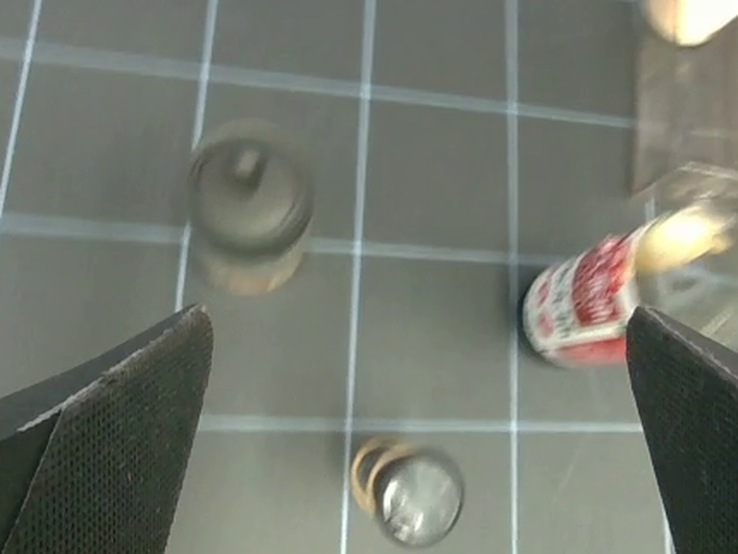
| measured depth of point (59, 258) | 40 cm |
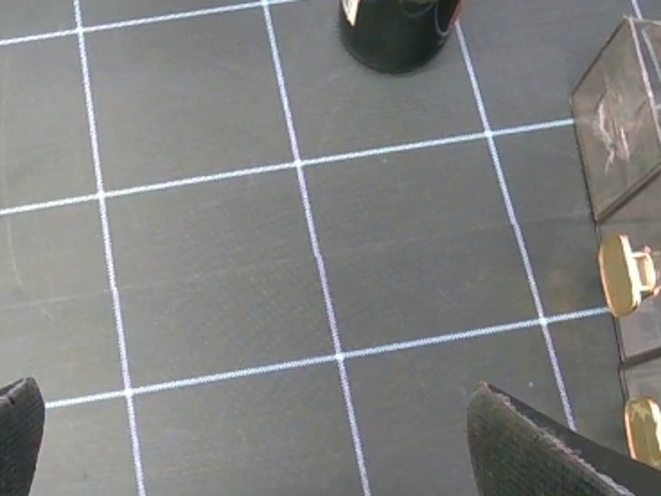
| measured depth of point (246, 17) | 42 cm |
